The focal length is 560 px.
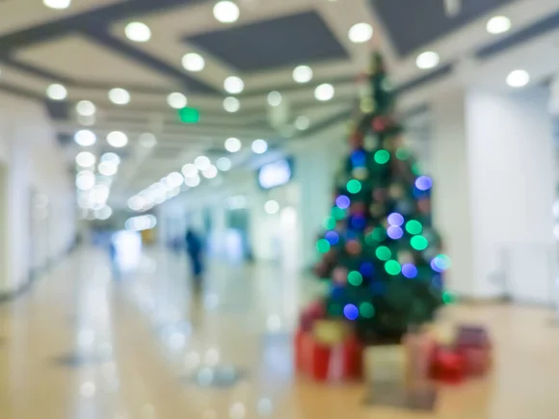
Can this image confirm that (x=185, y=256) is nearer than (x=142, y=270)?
No

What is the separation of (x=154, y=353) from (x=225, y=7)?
3.54 meters

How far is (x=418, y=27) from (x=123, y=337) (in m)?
4.89

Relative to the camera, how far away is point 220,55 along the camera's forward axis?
725 centimetres

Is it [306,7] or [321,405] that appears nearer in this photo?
[321,405]

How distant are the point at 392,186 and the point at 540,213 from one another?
18.4ft

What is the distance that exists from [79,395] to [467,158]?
22.9ft

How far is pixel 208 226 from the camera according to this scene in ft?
98.6

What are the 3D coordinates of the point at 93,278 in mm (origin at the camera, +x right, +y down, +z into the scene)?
(-4660, 1743, 13985)

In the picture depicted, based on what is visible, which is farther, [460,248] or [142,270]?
[142,270]

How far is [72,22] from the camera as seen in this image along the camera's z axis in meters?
5.93

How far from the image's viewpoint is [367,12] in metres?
5.81

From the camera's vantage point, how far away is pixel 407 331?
15.4 feet

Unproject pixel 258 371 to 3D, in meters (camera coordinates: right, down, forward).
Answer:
(-0.18, 1.41, 4.83)

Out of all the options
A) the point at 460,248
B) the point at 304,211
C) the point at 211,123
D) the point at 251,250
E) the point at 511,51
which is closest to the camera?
the point at 511,51

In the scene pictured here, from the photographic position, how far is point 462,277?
9.07 meters

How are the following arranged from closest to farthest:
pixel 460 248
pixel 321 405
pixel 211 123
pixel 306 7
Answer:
pixel 321 405 < pixel 306 7 < pixel 460 248 < pixel 211 123

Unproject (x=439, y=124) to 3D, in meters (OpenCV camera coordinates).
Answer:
(2.73, -1.45, 9.51)

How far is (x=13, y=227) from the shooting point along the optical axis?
10431mm

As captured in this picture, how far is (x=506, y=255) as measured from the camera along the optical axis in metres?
8.91

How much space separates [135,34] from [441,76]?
454cm

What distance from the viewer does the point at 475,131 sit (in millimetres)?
8981

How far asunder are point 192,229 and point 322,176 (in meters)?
3.63
